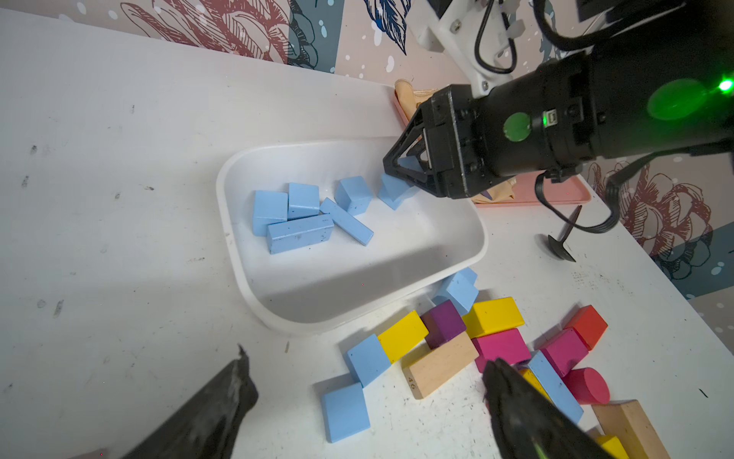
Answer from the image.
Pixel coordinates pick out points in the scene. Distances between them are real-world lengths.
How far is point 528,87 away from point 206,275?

267 mm

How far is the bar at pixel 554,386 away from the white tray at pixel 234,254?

319 mm

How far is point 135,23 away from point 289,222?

386 mm

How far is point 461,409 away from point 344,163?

254 mm

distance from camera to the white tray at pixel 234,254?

173 mm

